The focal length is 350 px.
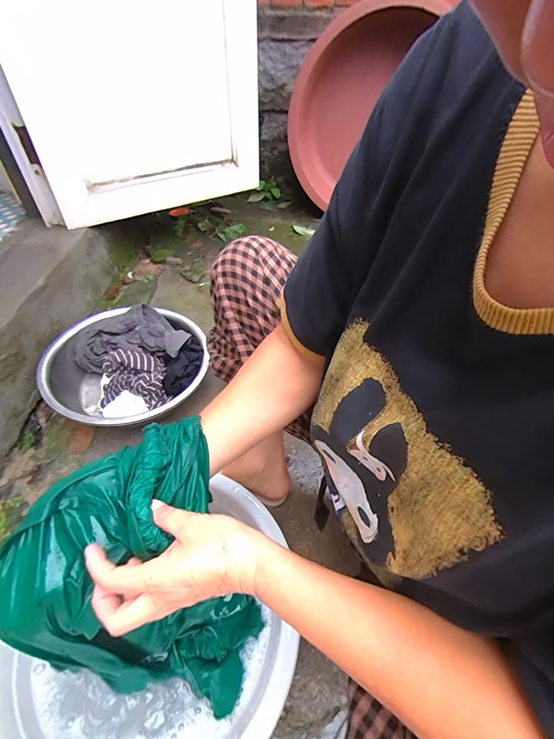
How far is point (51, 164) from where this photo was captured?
36.78 inches

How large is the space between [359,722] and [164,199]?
1424 millimetres

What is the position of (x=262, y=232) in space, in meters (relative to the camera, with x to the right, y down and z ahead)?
(-0.067, -0.634, 1.640)

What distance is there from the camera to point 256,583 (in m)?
0.271

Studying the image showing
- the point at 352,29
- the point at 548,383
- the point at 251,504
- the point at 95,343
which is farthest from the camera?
the point at 352,29

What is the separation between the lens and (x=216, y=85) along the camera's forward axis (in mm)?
1117

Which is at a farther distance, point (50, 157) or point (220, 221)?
point (220, 221)

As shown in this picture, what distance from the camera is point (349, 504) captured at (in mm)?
330

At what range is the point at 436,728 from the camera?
8.18 inches

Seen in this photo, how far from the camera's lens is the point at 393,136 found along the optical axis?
223 mm

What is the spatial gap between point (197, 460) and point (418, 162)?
12.23 inches

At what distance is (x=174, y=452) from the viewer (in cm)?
35.9

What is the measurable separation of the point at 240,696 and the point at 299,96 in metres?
1.740

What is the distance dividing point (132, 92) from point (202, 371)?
0.727m

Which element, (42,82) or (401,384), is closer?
(401,384)

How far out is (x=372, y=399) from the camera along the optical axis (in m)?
0.254

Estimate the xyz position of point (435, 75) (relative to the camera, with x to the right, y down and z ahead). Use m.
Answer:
(0.090, -0.167, 0.201)

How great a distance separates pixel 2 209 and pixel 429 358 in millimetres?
1624

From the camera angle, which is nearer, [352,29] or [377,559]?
[377,559]

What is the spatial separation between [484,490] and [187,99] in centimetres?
128.6

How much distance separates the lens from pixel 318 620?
250mm

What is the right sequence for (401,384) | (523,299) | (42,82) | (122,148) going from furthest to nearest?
(122,148), (42,82), (401,384), (523,299)

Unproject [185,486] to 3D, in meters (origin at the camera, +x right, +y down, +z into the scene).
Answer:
(-0.091, 0.116, 0.352)
